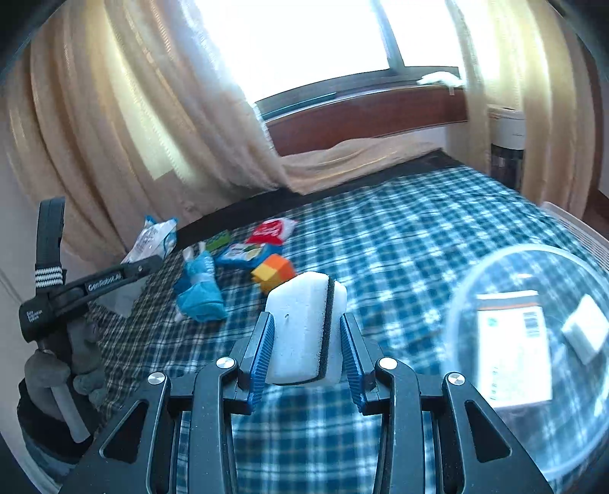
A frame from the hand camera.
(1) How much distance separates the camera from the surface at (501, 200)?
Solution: The camera is separated from the surface at (501, 200) by 26.7 centimetres.
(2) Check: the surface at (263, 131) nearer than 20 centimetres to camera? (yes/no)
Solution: no
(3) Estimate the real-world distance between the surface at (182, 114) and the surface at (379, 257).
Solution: A string stretched from the surface at (182, 114) to the surface at (379, 257) would measure 40.3 centimetres.
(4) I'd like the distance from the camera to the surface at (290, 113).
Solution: The z-distance from the camera to the surface at (290, 113) is 44.3 centimetres.
